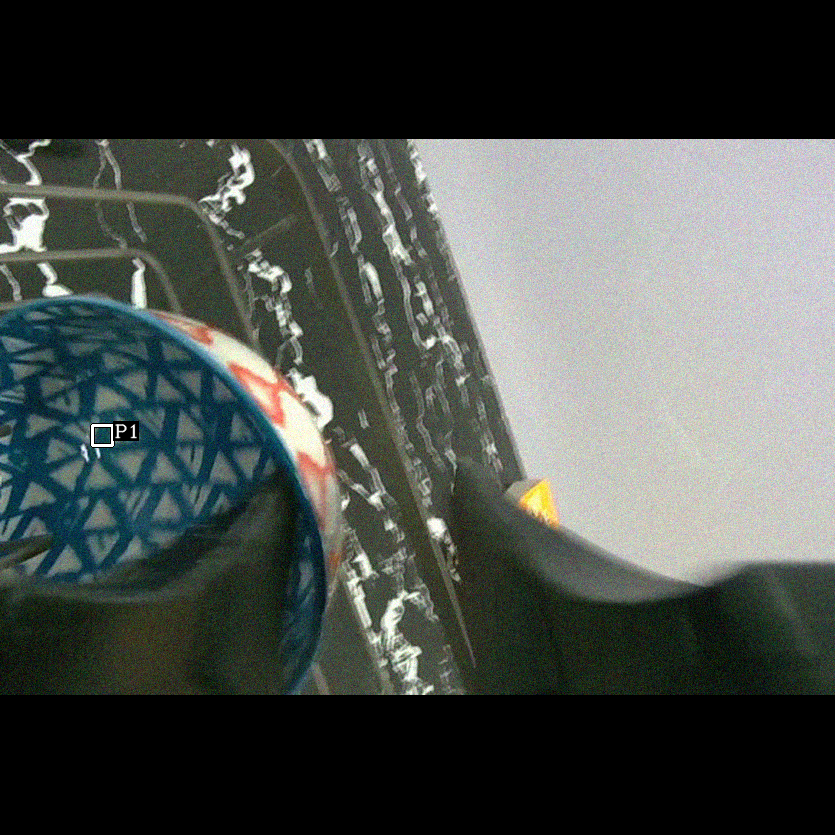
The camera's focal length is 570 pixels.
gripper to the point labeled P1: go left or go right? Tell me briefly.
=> Left, that's it.
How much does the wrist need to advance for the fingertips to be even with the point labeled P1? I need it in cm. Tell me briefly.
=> 1.6 centimeters.
